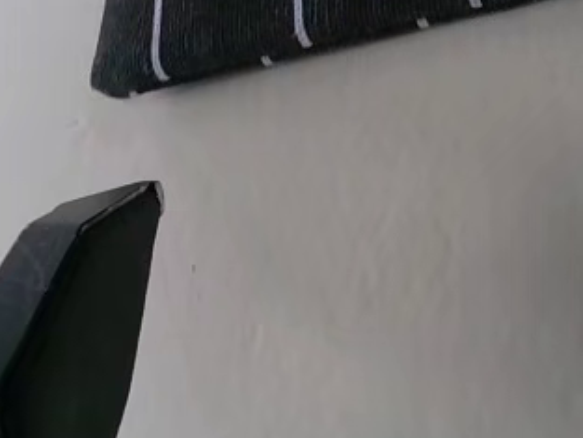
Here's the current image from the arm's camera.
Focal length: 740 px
Could you estimate how far pixel 550,286 is from the camera? Measure in centimeters. Roughly is fine. Write numbers in words.
Answer: eleven centimetres
pixel 433,431 vs pixel 366,79, which is further away
Answer: pixel 366,79
Between pixel 366,79 and pixel 58,304, how far is it? Measure in centimeters. Roughly is fine. Write numbers in words.
Answer: eight centimetres
Which object, pixel 395,211 or pixel 58,304, has more distance to the camera?
Answer: pixel 395,211
is the camera less than 5 centimetres away from pixel 582,200
(yes/no)
Answer: no
What is the depth value of pixel 116,332? Measure in centimeters. Roughly is fine. Write numbers in words.
Answer: nine centimetres
Pixel 395,211 to pixel 550,286, how far? Measure in centimeters. Roughly is fine. Write numbers in words.
Answer: three centimetres
